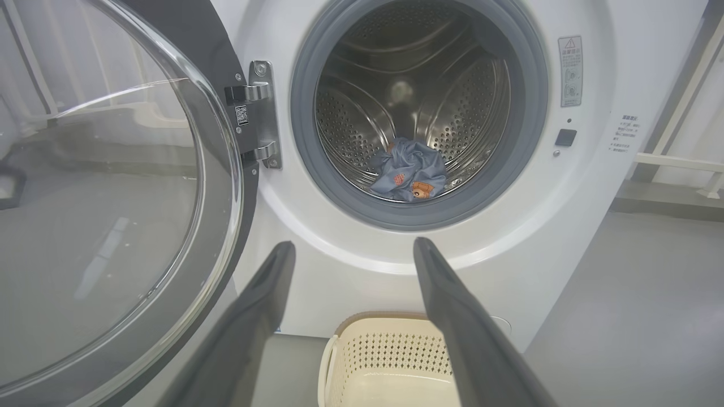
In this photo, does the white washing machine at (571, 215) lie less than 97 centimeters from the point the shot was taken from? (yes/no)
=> Yes
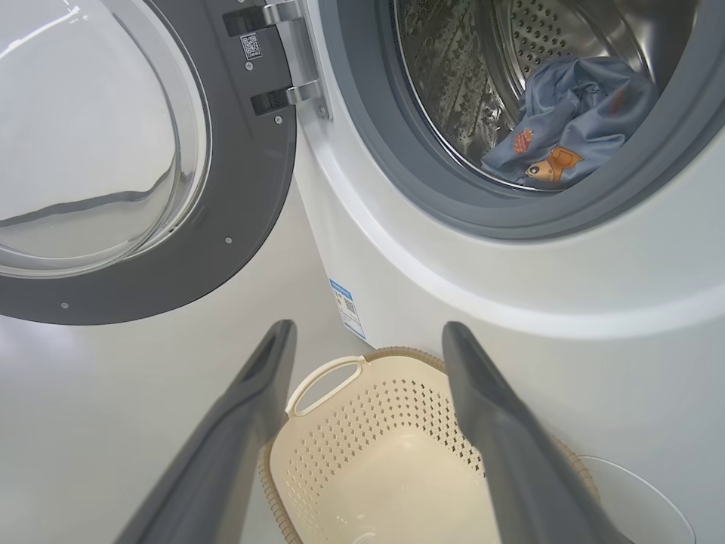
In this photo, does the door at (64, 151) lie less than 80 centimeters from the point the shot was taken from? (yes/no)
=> Yes
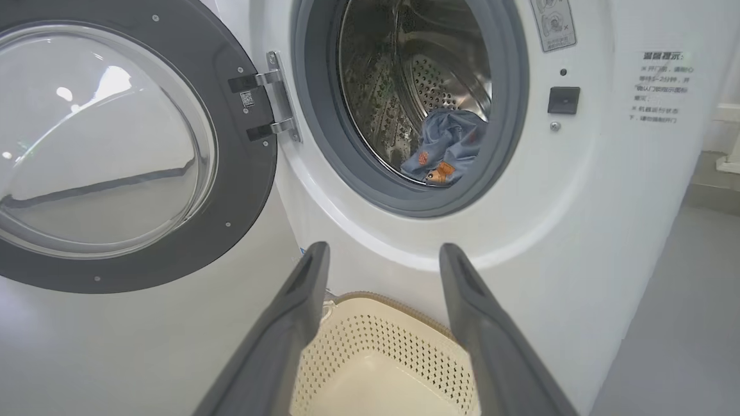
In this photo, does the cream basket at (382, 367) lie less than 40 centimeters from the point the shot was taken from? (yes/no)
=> No
